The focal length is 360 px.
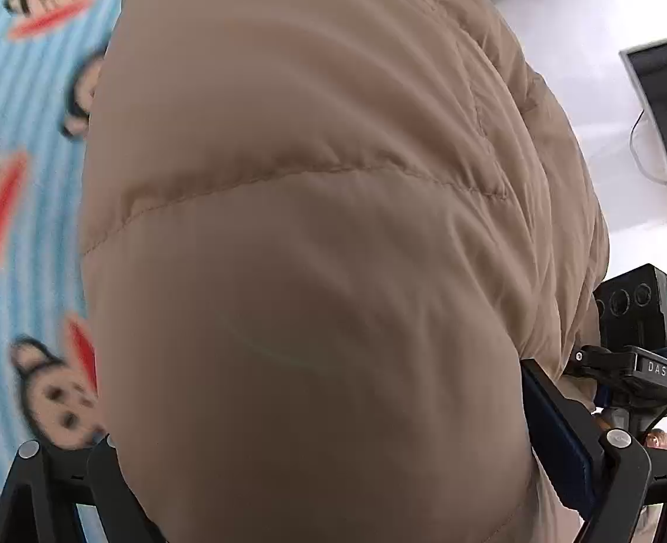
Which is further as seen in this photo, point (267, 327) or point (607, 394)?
point (607, 394)

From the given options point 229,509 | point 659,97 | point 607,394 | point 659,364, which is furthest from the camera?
point 659,97

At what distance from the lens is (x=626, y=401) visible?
5.65 inches

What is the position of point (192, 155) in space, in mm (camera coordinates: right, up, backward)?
(-26, 21, -60)

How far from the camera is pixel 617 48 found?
0.869 meters

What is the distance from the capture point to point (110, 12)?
7.07 inches

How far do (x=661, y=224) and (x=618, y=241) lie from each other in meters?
0.176

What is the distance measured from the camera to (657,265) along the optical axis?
2.747 feet

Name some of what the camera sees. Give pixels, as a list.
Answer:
- tan puffer jacket [319,210]

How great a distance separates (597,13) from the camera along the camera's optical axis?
0.900 meters

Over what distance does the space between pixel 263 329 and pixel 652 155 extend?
1.376 meters

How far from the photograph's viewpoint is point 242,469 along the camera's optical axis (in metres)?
0.055

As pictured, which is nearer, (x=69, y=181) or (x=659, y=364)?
(x=659, y=364)

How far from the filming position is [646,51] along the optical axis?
0.732 metres

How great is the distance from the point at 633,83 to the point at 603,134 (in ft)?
0.779

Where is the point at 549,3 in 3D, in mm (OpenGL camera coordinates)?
(925, 1188, -1063)

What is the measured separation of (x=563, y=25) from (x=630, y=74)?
0.438 meters

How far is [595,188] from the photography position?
1014 mm
